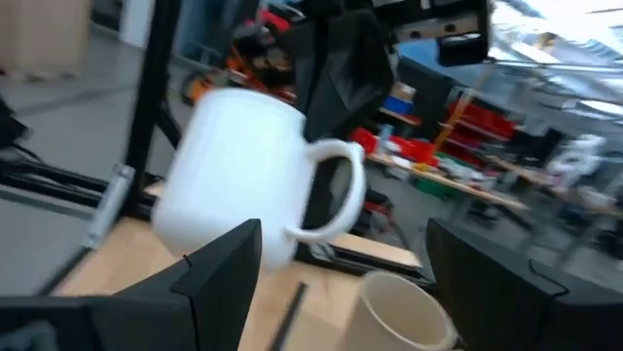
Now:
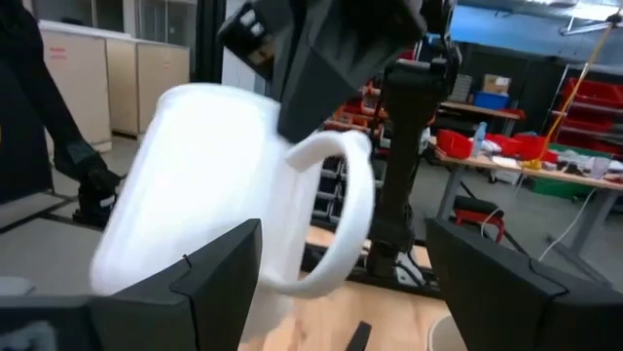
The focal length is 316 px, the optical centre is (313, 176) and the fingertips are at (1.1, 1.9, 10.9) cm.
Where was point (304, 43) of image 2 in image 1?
[326, 78]
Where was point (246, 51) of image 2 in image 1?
[250, 55]
